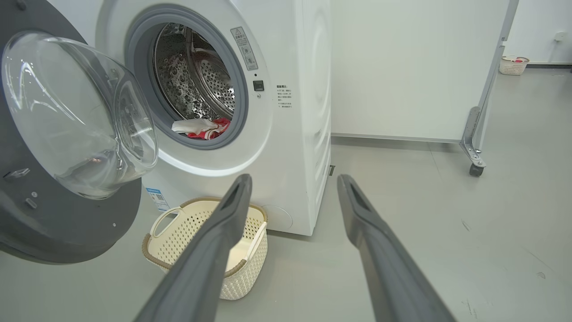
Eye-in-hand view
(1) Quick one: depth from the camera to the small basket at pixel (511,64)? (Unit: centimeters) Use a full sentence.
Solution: The range from the camera to the small basket at pixel (511,64) is 198.3 centimeters.
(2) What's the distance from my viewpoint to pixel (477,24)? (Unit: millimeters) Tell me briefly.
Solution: Measured from the camera, pixel (477,24) is 710 millimeters away.
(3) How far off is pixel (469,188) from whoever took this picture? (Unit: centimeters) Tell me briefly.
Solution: The depth of pixel (469,188) is 81.6 centimeters.
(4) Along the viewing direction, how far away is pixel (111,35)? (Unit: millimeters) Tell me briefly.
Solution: The z-distance from the camera to pixel (111,35) is 477 millimeters.
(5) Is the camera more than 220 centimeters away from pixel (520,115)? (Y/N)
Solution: N
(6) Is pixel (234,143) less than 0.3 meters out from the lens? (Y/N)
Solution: N
